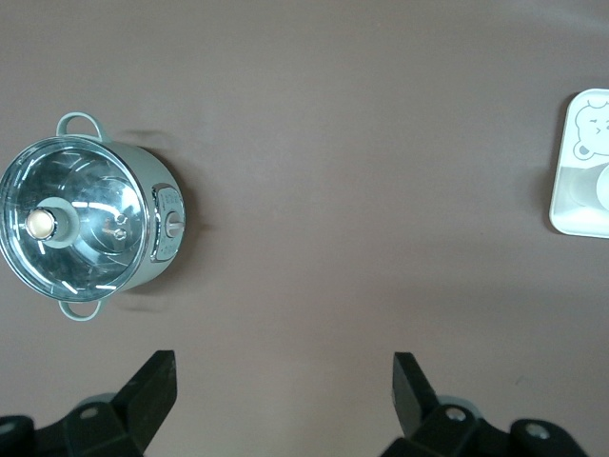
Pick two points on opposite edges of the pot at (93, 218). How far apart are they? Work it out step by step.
Real size ≈ 25.7 cm
Edges: (22, 151), (150, 279)
Size in pixels = √((150 - 22)² + (279 - 151)²) = 181 px
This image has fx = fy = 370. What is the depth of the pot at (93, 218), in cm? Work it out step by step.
Distance from the camera = focal length · real size / size in pixels = 370 · 25.7 / 181 = 52.5 cm
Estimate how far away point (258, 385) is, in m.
0.669
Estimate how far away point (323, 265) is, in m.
0.632
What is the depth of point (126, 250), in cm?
55.7
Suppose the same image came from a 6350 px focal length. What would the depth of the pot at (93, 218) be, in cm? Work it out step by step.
Distance from the camera = focal length · real size / size in pixels = 6350 · 25.7 / 181 = 901.6 cm
